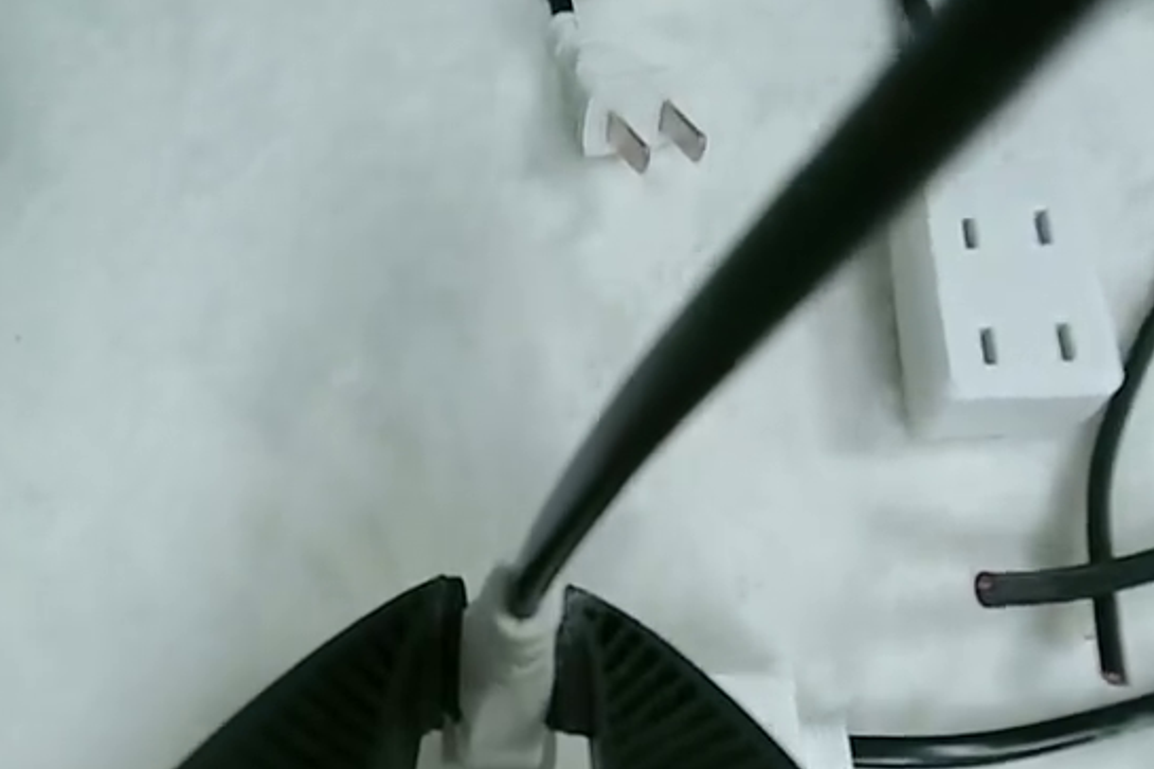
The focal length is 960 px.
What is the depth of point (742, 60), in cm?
21.3
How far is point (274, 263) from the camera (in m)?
0.22
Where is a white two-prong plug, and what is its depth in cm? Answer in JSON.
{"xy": [627, 117], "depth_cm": 20.0}
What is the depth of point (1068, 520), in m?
0.17
